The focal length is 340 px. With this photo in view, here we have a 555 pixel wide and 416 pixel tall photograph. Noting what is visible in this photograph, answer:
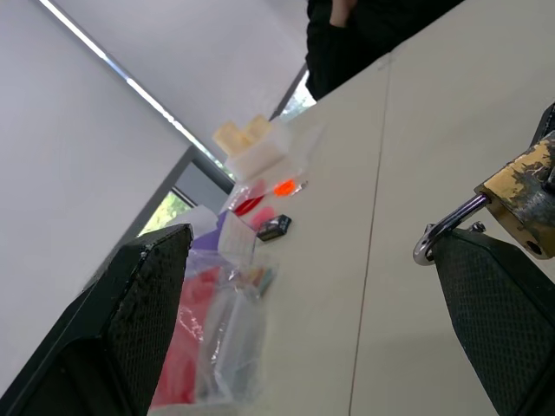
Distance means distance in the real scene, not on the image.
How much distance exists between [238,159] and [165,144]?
13.75 inches

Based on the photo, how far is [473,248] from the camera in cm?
7.7

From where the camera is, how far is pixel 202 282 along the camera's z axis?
0.347 metres

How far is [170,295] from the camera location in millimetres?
82

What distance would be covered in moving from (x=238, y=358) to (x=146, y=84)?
2.820 feet

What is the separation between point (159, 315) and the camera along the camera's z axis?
75 mm

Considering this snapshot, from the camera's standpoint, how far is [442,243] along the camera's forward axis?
9.1cm

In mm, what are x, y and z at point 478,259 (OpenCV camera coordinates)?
(45, 12, 76)

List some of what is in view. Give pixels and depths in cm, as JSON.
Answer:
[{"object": "padlock", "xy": [525, 195], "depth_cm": 7.9}]

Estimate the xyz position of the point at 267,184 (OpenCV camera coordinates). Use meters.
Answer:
(-0.018, -0.042, 0.595)

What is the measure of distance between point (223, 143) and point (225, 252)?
320mm

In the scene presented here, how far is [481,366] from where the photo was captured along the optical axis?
7.5cm

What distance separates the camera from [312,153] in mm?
553

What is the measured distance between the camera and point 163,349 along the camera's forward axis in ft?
0.253

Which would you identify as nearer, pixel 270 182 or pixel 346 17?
pixel 270 182

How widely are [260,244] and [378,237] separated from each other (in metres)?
0.184

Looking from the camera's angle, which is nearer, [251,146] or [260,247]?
[260,247]

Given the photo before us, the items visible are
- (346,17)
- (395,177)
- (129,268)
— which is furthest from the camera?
(346,17)
